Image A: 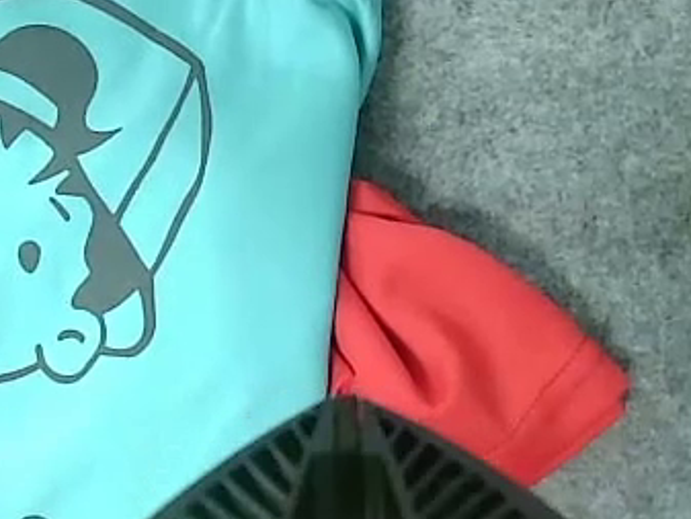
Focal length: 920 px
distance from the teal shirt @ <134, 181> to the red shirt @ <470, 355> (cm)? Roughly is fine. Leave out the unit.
11
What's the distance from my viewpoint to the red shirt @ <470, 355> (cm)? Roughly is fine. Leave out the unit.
26
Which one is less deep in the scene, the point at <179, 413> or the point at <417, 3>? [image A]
point at <179, 413>
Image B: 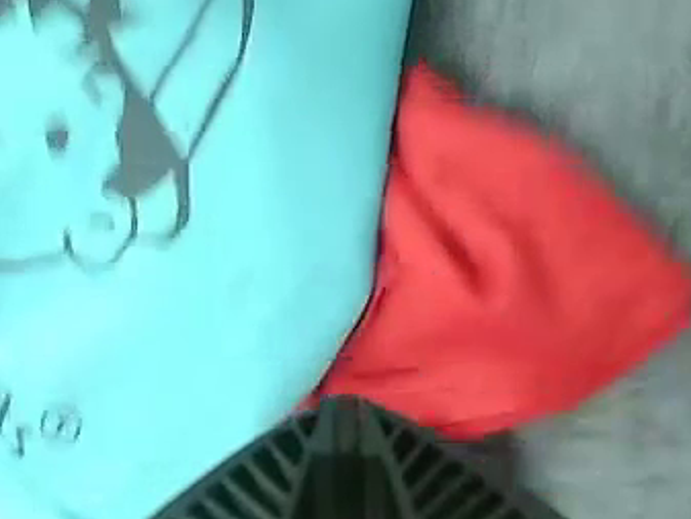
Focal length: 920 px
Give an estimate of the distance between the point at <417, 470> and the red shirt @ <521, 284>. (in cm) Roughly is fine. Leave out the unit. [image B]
12
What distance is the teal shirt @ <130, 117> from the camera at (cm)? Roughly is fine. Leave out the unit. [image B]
27
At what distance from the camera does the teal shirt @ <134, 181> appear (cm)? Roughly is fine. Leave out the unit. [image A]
29
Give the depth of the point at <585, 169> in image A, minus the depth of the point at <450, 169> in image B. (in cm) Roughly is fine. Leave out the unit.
5
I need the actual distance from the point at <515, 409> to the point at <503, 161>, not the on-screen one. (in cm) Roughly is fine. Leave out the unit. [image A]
8
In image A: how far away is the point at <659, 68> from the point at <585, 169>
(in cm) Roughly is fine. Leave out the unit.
4
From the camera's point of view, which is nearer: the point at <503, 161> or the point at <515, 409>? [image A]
point at <515, 409>
